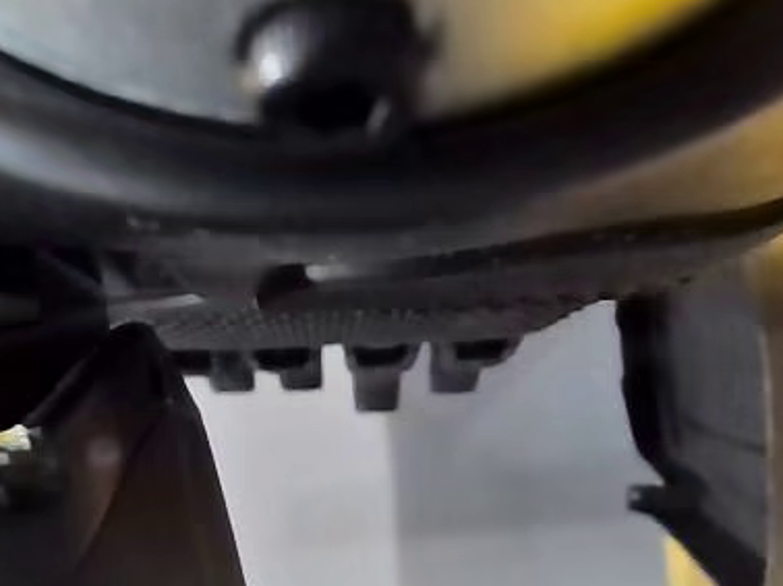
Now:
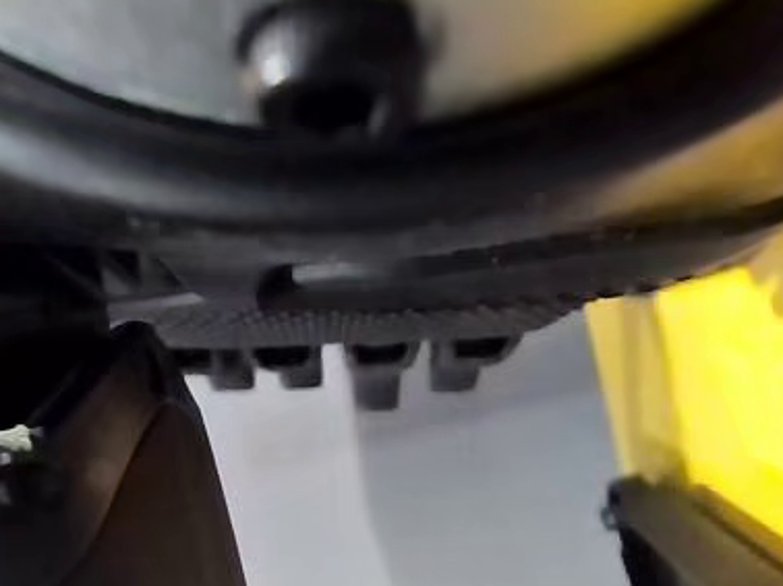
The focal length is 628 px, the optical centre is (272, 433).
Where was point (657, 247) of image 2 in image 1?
on the gripper
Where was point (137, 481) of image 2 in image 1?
on the gripper
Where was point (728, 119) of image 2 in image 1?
on the gripper
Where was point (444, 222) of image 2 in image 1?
on the gripper
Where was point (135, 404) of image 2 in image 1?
on the gripper
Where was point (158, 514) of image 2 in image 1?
on the gripper
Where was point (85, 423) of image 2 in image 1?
on the gripper
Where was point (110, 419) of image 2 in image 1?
on the gripper
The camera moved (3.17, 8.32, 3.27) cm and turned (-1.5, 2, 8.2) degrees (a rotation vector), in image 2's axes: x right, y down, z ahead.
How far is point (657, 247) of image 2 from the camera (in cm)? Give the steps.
Same point in image 1: it moves with the camera, so can't triangulate
Depth ≈ 6.5 cm
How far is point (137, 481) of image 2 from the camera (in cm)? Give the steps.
Same point in image 1: it moves with the camera, so can't triangulate
Depth ≈ 6.3 cm
